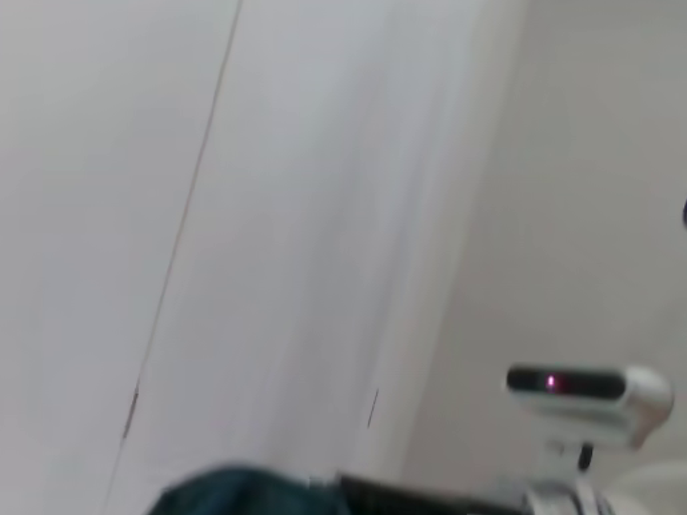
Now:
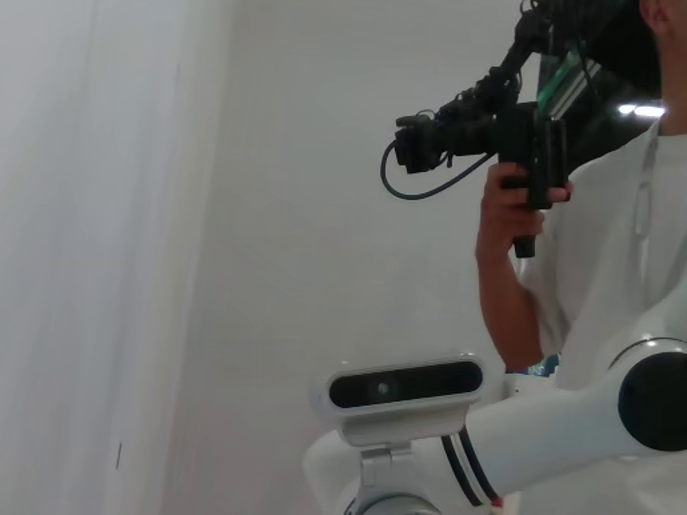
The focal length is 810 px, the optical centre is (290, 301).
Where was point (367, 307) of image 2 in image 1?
[640, 306]
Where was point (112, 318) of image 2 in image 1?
[381, 284]
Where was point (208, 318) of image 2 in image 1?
[468, 299]
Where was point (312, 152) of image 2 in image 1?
[598, 141]
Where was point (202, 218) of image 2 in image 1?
[473, 200]
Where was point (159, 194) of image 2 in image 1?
[436, 172]
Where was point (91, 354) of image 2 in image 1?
[359, 314]
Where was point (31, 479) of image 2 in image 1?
[299, 416]
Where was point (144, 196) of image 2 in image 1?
[423, 174]
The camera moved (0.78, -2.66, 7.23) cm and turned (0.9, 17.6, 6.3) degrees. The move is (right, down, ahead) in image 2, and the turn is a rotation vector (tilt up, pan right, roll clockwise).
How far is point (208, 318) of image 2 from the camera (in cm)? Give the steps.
Same point in image 1: (468, 299)
Lens distortion: small
Without the rotation = (468, 299) rotated by (-0.9, -17.6, -6.3) degrees = (216, 306)
Parallax in y = 306 − 318 = -12 px
Pixels from centre = 306 − 301 = 5 px
Depth = (focal length × move down − pixels from centre × move ahead) ÷ parallax = (810 × (-2.66) − 5 × 7.23) ÷ (-12) = (-2154.6 − 36.15) ÷ (-12) = -2190.75 ÷ (-12) = 182.6 cm
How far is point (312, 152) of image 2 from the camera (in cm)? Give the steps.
Same point in image 1: (598, 141)
Lens distortion: small
Without the rotation = (598, 141) rotated by (-0.9, -17.6, -6.3) degrees = (318, 146)
Parallax in x = 318 − 312 = 6 px, too small to triangulate
Estimated depth ≈ 182.7 cm
